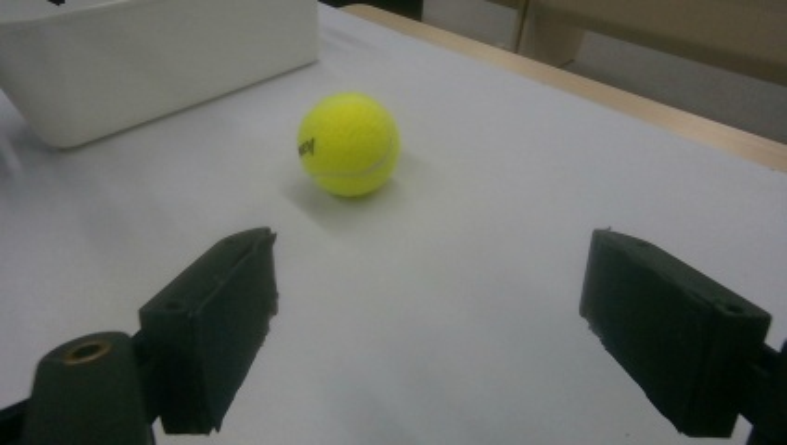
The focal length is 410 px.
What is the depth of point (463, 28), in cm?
237.4
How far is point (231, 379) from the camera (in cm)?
7.2
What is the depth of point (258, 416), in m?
0.179
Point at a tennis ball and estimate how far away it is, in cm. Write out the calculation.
Location: (348, 134)
Edges: (312, 108), (384, 180)
Apparent size = sqrt((384 - 312)^2 + (180 - 108)^2) = 102 px
Real size ≈ 6.3 cm
Distance = focal length * real size / apparent size = 410 * 6.3 / 102 = 25.3 cm
